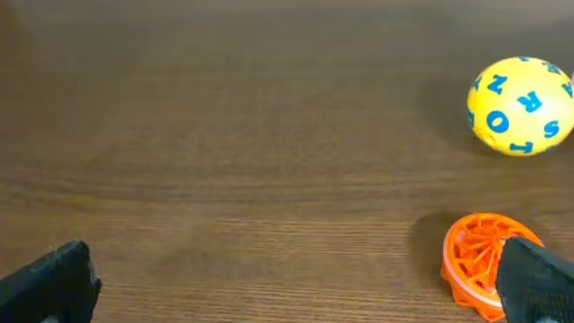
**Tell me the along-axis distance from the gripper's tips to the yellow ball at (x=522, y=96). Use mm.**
Approx. 162 mm

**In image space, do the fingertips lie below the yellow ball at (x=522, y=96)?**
Yes

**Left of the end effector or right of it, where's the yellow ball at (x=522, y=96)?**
Right

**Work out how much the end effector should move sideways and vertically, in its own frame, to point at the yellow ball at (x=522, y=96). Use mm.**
133 mm right and 31 mm down

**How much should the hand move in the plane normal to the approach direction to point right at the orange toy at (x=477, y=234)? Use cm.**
9.4 cm right and 8.6 cm down

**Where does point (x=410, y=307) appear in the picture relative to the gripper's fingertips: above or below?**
Below

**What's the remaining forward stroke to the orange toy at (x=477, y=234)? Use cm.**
Approx. 10.3 cm

